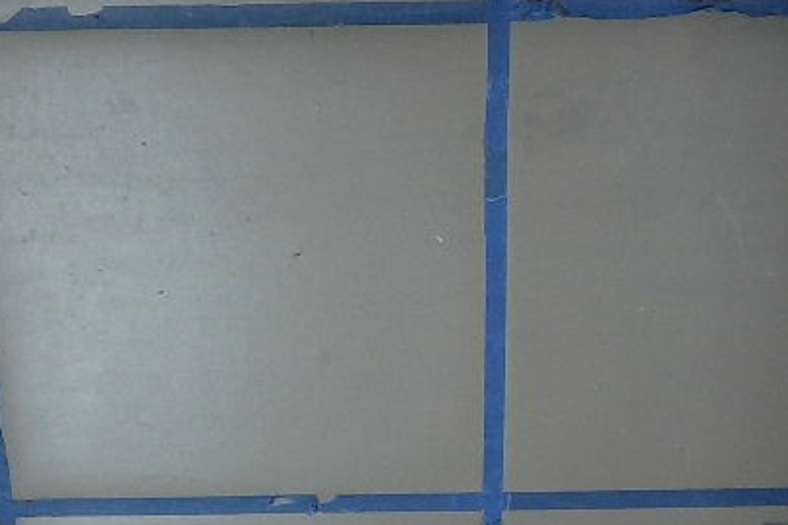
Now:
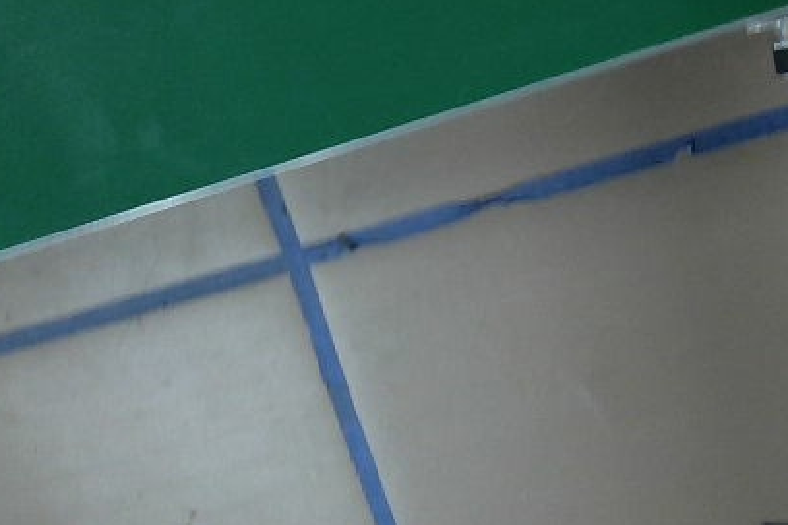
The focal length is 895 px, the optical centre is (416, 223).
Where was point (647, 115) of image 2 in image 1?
out of view
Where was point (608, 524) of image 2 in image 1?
[710, 355]
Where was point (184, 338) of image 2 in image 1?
[356, 62]
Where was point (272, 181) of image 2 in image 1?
out of view
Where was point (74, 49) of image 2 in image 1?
out of view
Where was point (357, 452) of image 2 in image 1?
[492, 226]
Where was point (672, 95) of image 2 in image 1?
out of view
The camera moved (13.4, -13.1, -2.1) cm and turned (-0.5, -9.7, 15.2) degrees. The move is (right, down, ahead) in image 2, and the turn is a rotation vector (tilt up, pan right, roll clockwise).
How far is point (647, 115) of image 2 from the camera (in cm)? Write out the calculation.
Match in image 1: out of view, so can't triangulate
Depth ~ 38.0 cm
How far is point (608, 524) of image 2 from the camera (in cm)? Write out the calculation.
Match in image 1: (710, 355)
Lens distortion: small
With the camera's turn undone = (710, 355) rotated by (0.5, 9.7, -15.2) degrees = (914, 248)
Shift in x = 914 - 608 = 306 px
Pixels from centre = 914 - 416 = 498 px
Depth = (focal length * move right - pixels from centre * move ahead) / shift = (895 * 13.4 - 498 * (-2.1)) / 306 = (11993 - (-1045.8)) / 306 = 13038.8 / 306 = 42.6 cm
